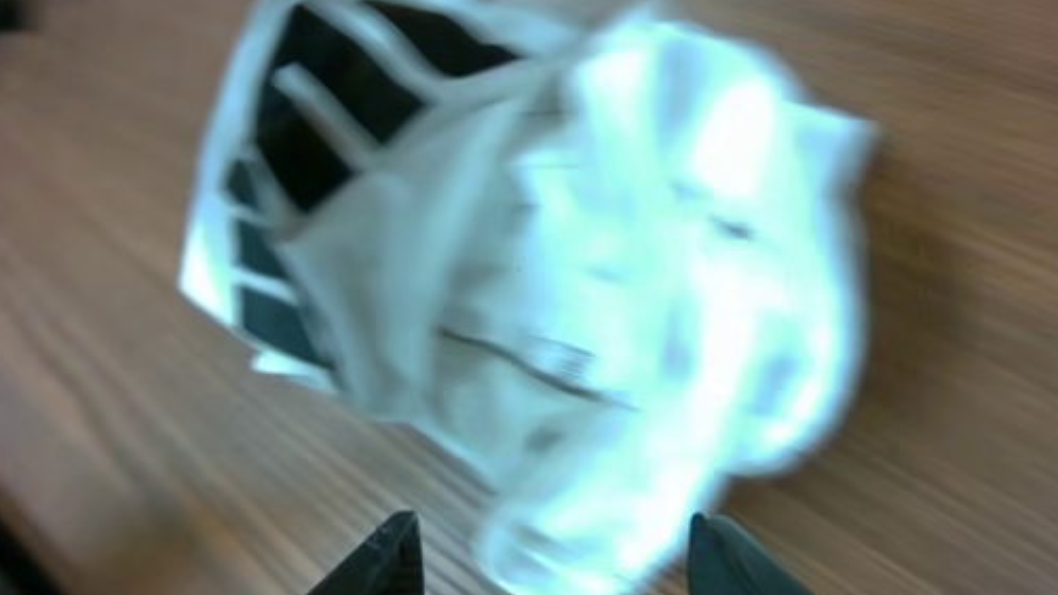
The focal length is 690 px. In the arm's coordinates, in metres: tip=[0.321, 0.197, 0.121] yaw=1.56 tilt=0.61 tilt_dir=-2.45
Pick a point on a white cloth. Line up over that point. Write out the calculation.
White cloth: at (539, 349)
Going straight down, the gripper lands at: (749, 415)
Error right in the image ~ -0.056 m
Error up in the image ~ 0.021 m
Image right, in the arm's axes = (cos(yaw), sin(yaw)) = (cos(1.56), sin(1.56)) = (0.011, 1.000)
Image up, in the arm's axes = (-sin(yaw), cos(yaw)) = (-1.000, 0.011)
Move = error right * image right + error up * image up = -0.056 * (0.011, 1.000) + 0.021 * (-1.000, 0.011) = (-0.022, -0.056) m
Goal = tip + move = (0.321, 0.197) + (-0.022, -0.056) = (0.299, 0.141) m
Length of the move = sqrt((-0.022)**2 + (-0.056)**2) = 0.060 m
Lined up to begin with (within 0.02 m)? 0.060 >= 0.02, so no
